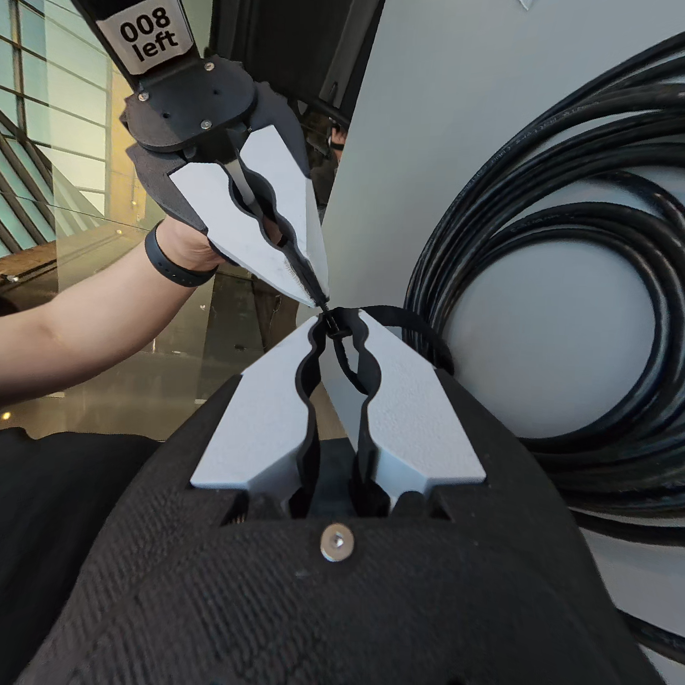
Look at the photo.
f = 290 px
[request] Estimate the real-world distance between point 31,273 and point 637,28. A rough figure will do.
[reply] 640 cm
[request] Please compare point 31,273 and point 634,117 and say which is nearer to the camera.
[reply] point 634,117
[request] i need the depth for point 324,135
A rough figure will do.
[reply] 203 cm
